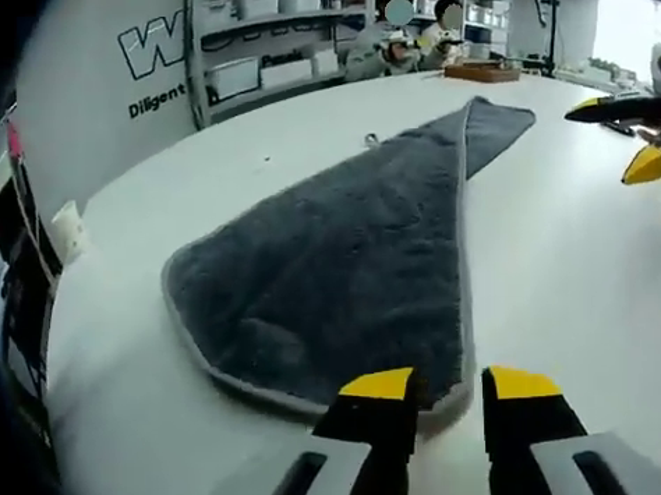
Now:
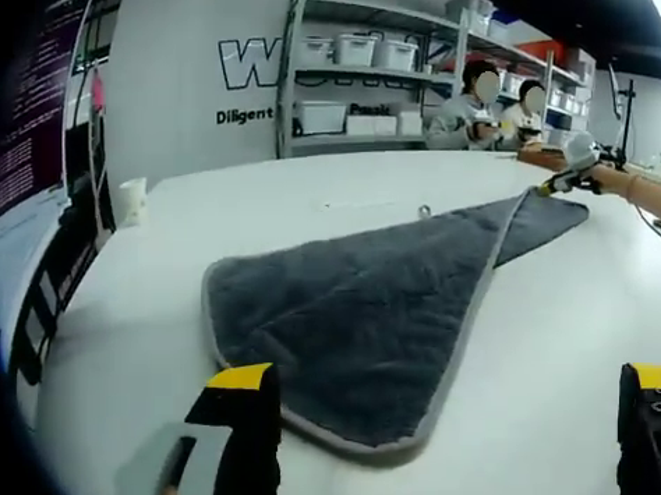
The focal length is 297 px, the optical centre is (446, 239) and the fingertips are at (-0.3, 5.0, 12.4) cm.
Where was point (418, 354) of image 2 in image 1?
[426, 289]
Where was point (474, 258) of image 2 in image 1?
[443, 175]
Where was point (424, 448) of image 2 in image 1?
[475, 390]
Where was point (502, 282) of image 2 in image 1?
[478, 194]
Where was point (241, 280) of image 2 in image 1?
[202, 268]
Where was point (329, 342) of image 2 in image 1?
[326, 305]
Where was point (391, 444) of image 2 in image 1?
[445, 398]
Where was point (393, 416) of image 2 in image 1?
[428, 366]
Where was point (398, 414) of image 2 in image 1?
[431, 363]
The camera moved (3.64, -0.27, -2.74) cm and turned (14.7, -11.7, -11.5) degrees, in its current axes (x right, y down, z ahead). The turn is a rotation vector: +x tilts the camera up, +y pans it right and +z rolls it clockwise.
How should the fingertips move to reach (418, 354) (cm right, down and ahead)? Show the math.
Match in image 1: (426, 289)
Lens distortion: small
With the camera's turn undone = (426, 289) rotated by (-14.7, 11.7, 11.5) degrees = (469, 374)
Shift in x = 469 - 418 = 51 px
Pixels from centre = 469 - 446 = 23 px
Depth = (focal length · move right - pixels from centre · move ahead) / shift = (297 · 3.64 - 23 · (-2.74)) / 51 = (1081.08 - (-63.02)) / 51 = 1144.1 / 51 = 22.4 cm
Right of the camera ≈ -2.2 cm
Down from the camera ≈ 9.2 cm
From the fingertips = (right, down, depth) - fingertips = (-2.2, 9.2, 22.4) - (-0.3, 5.0, 12.4) = (-1.9, 4.2, 10.0) cm
Between the fingers? no
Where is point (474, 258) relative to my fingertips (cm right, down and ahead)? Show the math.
Match in image 1: (443, 175)
Lens distortion: small
With the camera's turn undone = (443, 175) rotated by (-14.7, 11.7, 11.5) degrees = (509, 258)
Shift in x = 509 - 474 = 35 px
Pixels from centre = 509 - 446 = 63 px
Depth = (focal length · move right - pixels from centre · move ahead) / shift = (297 · 3.64 - 63 · (-2.74)) / 35 = (1081.08 - (-172.62)) / 35 = 1253.7 / 35 = 35.8 cm
Right of the camera = (x - centre x) · depth / focal length = (474 - 446) · 35.8 / 297 = 3.4 cm
Down from the camera = (y - centre y) · depth / focal length = (258 - 239) · 35.8 / 297 = 2.3 cm
From the fingertips = (right, down, depth) - fingertips = (3.4, 2.3, 35.8) - (-0.3, 5.0, 12.4) = (3.7, -2.7, 23.4) cm
Between the fingers? no
